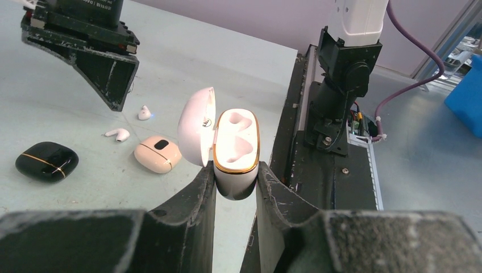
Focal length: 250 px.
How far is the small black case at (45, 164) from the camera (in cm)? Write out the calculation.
True size: about 4.4 cm
Edge pixels: (39, 180), (54, 143)
Apparent size = sqrt((54 - 39)^2 + (180 - 143)^2) = 40 px
Distance from the camera = focal length * true size / apparent size = 250 * 4.4 / 40 = 27.5 cm
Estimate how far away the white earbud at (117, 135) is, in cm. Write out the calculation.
True size: about 3.4 cm
Edge pixels: (104, 135), (129, 135)
Apparent size = 129 - 104 = 25 px
Distance from the camera = focal length * true size / apparent size = 250 * 3.4 / 25 = 34.0 cm
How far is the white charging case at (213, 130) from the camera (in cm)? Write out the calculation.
True size: about 4.8 cm
Edge pixels: (186, 103), (257, 174)
Apparent size = sqrt((257 - 186)^2 + (174 - 103)^2) = 100 px
Distance from the camera = focal length * true size / apparent size = 250 * 4.8 / 100 = 12.0 cm
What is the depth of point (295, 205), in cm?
8.3
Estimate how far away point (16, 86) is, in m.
0.362
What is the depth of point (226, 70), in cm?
50.4
